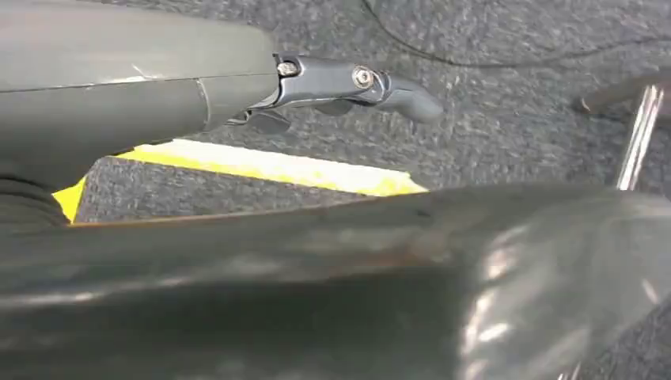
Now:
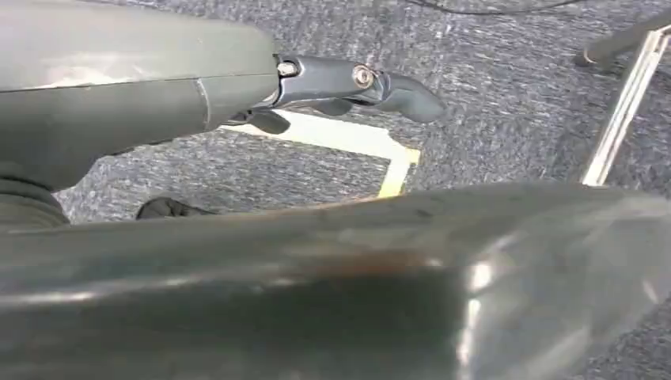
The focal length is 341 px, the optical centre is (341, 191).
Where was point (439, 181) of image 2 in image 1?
hidden
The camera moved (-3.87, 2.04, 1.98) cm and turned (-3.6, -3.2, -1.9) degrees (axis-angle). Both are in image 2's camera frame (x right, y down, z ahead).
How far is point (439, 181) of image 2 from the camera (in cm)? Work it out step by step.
In image 1: hidden, so can't triangulate
Depth ≈ 69.5 cm
